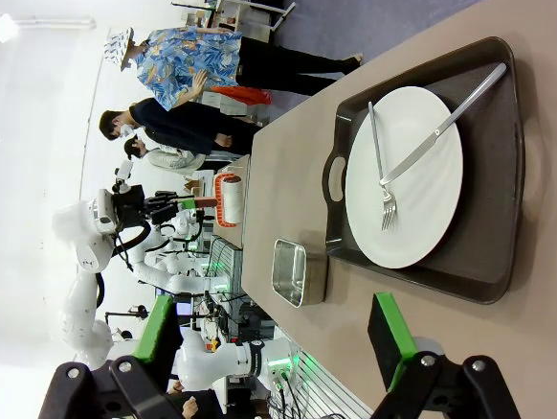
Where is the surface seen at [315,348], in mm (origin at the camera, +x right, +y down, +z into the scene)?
(78, 296, 700)

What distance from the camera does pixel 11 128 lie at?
3.752 metres

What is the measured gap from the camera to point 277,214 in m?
0.994

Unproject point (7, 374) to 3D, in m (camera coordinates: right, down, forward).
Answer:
(-4.073, 2.454, 3.606)

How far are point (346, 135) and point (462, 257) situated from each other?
346mm

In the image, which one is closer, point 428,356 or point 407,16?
point 428,356

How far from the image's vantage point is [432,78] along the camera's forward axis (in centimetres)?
42.3

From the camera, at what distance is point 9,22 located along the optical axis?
3406 millimetres

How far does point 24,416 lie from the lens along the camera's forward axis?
3535mm

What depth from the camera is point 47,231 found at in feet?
13.140

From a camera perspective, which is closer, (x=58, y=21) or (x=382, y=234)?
(x=382, y=234)

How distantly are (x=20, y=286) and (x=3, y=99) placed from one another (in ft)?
8.749

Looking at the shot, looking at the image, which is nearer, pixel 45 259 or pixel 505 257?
pixel 505 257

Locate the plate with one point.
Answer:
[405,174]

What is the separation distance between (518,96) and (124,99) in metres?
4.963

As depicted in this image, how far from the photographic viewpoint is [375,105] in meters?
0.527

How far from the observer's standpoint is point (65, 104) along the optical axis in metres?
4.059

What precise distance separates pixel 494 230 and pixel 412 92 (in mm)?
225
